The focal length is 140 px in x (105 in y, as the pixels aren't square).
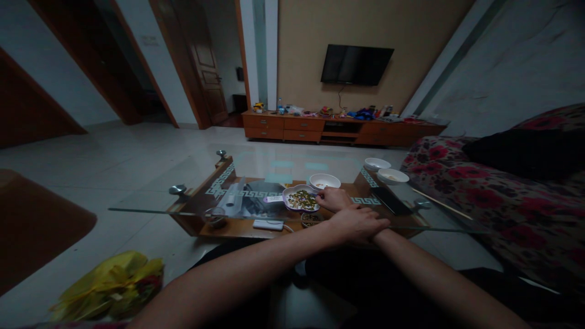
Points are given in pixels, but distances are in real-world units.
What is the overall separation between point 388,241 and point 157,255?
100.5 cm

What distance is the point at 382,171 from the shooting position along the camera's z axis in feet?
2.263

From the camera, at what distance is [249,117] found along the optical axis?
71.07 inches

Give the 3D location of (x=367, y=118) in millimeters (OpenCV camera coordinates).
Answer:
(1037, -822, 1896)

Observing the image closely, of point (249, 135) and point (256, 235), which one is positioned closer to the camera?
point (256, 235)

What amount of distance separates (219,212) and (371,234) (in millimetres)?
624

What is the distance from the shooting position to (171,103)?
213.2cm

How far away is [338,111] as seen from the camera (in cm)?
201.0

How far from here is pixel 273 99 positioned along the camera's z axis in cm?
195.0

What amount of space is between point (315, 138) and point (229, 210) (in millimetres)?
1595

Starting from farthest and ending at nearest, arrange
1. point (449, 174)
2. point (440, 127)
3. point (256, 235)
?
point (440, 127)
point (449, 174)
point (256, 235)

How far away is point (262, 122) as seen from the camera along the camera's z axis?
1811 millimetres

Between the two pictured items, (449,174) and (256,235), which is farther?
(449,174)

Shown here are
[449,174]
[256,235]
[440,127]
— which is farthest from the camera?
[440,127]

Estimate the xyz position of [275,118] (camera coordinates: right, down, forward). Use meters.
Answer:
(-0.191, -0.786, 1.806)

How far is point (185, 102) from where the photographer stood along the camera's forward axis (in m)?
2.119

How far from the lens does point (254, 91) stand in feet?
6.228

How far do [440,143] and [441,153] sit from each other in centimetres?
12.1

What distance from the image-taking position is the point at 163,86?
196.0 cm

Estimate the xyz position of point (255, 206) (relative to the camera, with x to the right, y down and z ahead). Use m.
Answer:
(-0.195, 0.304, 0.794)

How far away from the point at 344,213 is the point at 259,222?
0.553m

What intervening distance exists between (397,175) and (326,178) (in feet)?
1.168

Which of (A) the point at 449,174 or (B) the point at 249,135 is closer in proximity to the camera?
(A) the point at 449,174
